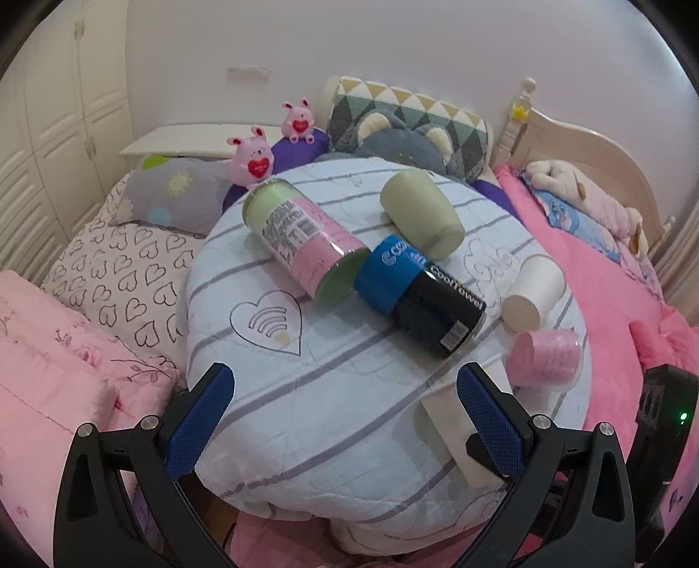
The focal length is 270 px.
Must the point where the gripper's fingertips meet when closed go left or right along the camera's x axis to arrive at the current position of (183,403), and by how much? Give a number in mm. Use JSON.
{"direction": "left", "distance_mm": 54}

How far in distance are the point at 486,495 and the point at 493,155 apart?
1.336 meters

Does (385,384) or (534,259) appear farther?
(534,259)

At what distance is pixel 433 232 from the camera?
0.282m

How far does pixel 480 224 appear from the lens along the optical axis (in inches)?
15.60

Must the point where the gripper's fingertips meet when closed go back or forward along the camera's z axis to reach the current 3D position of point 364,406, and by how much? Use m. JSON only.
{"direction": "forward", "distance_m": 0.062}

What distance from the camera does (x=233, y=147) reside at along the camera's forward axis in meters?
0.972

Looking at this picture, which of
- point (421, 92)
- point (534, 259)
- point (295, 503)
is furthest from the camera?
point (421, 92)

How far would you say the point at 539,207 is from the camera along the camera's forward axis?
2.854 ft

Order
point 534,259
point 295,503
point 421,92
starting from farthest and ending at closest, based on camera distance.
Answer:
1. point 421,92
2. point 534,259
3. point 295,503

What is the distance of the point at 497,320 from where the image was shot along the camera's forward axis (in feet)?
0.892

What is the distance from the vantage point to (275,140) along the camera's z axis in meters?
1.052

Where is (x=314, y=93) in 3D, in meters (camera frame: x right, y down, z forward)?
(-0.133, -0.902, 1.011)

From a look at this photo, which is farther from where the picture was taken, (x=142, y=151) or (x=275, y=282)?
(x=142, y=151)

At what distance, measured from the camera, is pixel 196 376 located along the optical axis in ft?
0.650

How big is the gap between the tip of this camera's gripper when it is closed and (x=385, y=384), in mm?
94

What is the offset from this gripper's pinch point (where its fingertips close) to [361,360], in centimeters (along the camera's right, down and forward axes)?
(1.5, 2.6, 8.7)

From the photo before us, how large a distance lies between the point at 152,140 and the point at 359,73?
3.679ft

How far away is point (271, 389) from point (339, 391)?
5.2 cm

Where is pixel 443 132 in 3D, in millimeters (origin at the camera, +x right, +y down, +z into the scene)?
(374, -582, 840)

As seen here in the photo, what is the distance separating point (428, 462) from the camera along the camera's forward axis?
16.8cm

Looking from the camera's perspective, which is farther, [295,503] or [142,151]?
[142,151]

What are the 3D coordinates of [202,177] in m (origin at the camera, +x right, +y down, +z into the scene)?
(-0.519, -0.403, 0.833)

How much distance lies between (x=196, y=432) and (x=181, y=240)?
3.120 feet

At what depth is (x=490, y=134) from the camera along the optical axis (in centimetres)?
89.7

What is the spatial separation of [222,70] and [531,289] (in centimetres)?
153.0

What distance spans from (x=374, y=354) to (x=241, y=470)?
0.493 ft
